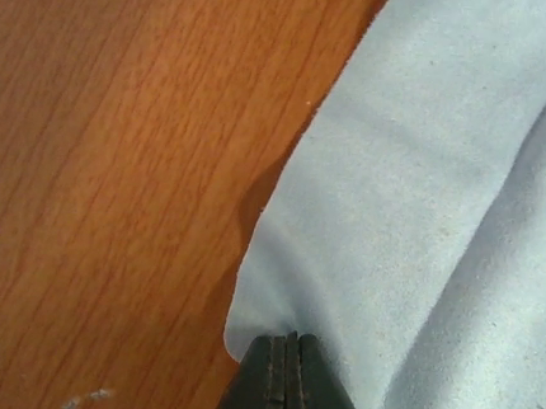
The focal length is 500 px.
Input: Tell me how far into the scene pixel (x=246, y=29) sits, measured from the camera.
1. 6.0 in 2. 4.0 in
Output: 2.
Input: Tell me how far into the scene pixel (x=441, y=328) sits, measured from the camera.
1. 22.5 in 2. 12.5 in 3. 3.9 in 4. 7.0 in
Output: 3.
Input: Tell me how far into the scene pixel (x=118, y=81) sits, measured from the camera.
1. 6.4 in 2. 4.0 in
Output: 2.
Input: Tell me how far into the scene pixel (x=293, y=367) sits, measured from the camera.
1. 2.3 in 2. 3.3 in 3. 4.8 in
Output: 2.
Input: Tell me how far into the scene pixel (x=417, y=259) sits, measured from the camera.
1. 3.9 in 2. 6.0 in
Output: 1.
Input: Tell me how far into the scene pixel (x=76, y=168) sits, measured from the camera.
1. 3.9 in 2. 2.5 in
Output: 1.
